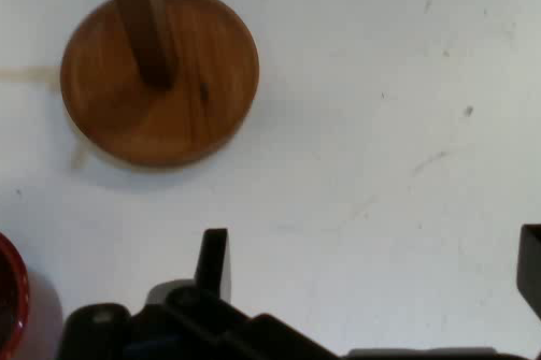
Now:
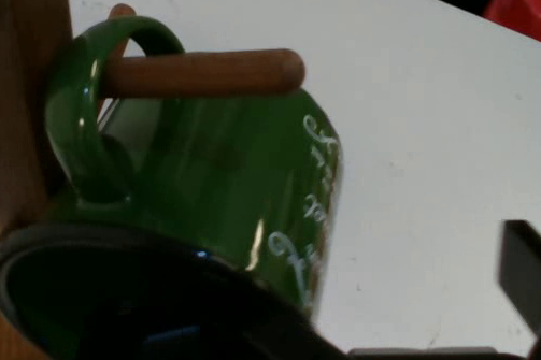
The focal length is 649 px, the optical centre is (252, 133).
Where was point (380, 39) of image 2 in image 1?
out of view
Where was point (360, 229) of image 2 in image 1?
out of view
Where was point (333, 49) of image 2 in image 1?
out of view
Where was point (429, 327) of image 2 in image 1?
out of view
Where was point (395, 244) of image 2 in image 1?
out of view
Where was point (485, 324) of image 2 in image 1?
out of view
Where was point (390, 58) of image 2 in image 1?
out of view
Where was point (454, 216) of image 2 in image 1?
out of view
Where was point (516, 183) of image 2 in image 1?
out of view
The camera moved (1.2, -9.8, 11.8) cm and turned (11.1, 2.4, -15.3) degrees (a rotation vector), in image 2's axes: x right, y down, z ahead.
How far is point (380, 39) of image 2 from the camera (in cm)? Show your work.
Match in image 1: out of view, so can't triangulate
Estimated depth ≈ 57.1 cm
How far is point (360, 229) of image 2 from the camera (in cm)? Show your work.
Match in image 1: out of view, so can't triangulate
Estimated depth ≈ 46.1 cm
